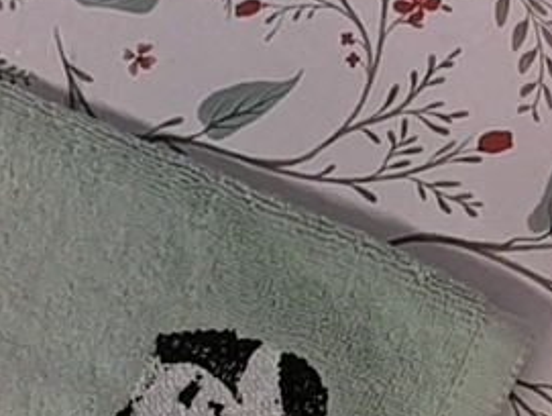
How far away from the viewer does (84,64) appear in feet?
0.719

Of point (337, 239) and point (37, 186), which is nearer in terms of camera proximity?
point (337, 239)

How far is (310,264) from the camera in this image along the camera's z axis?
0.638 ft

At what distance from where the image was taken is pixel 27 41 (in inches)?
8.90

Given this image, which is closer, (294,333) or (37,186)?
(294,333)

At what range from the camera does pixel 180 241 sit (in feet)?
0.670

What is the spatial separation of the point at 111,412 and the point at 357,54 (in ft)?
0.429

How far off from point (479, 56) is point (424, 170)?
3.7 centimetres

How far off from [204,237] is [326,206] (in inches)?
1.46

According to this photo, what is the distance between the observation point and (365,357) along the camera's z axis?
188 mm

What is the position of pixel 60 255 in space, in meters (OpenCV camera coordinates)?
(-0.069, 0.015, 0.214)

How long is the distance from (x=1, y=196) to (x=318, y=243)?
4.29 inches

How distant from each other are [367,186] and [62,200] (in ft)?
0.318

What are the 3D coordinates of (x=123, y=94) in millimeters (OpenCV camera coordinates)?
(-48, -35, 214)

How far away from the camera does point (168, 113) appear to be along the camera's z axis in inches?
8.26

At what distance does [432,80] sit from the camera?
0.192 meters

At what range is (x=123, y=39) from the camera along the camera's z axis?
21.7cm

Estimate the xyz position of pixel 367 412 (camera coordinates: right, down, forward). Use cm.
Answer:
(2.5, 5.7, 18.6)

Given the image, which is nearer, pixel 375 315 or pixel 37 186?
pixel 375 315

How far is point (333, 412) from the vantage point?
0.187m
